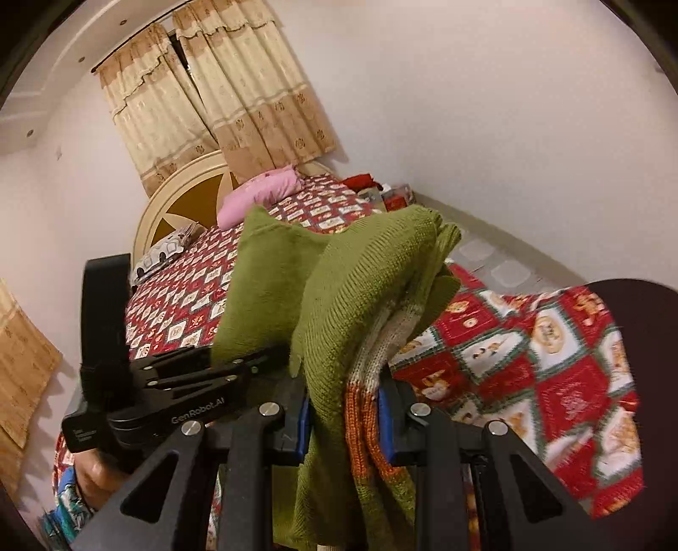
Report the depth value at the spot at pixel (x=144, y=289).
[A] 3.8 meters
[B] 2.2 meters
[C] 1.3 meters
[C] 1.3 meters
Report the depth value at the headboard at (x=178, y=204).
[A] 1.6 meters
[B] 0.9 meters
[A] 1.6 meters
Report the depth value at the patterned pillow at (x=163, y=254).
[A] 1.5 meters
[B] 2.6 meters
[A] 1.5 meters
Report the depth value at the pink pillow at (x=259, y=195).
[A] 6.5 meters
[B] 1.3 meters
[C] 3.0 meters
[D] 0.6 meters
[B] 1.3 meters
Report the depth value at the spot at pixel (x=155, y=204).
[A] 3.2 meters
[B] 1.6 meters
[B] 1.6 meters
Report the depth value at the spot at pixel (x=377, y=237).
[A] 0.1 meters
[B] 0.2 meters
[A] 0.1 meters
I need the depth offset of the spot at pixel (x=417, y=170) relative to the spot at pixel (x=311, y=493), please.
[A] 1.0 meters
[B] 1.7 meters
[B] 1.7 meters
